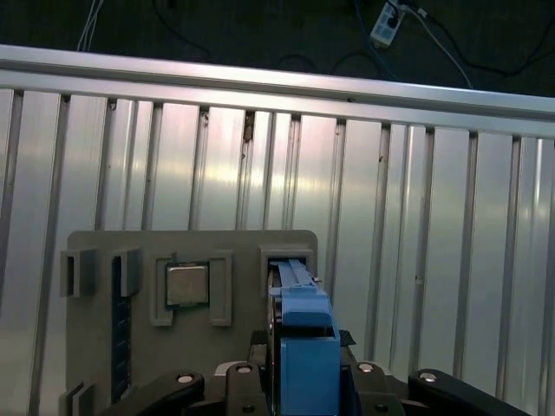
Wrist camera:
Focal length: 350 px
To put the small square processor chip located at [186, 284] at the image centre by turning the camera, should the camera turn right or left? left
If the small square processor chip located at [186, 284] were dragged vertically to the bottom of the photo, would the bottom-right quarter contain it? no
